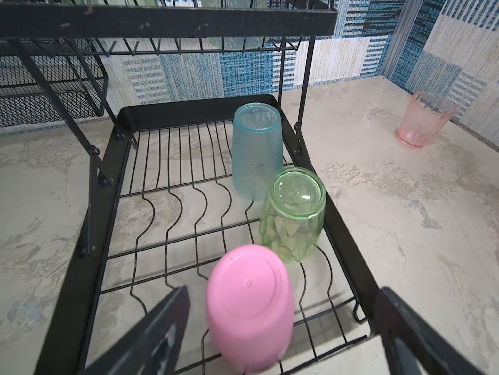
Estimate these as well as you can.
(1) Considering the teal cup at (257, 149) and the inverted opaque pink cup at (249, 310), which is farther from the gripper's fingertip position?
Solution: The teal cup.
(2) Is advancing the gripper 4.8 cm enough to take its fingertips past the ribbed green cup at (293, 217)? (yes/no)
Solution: No.
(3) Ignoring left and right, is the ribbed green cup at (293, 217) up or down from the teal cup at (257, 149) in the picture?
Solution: Down.
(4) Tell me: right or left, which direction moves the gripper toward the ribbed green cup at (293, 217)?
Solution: Right.
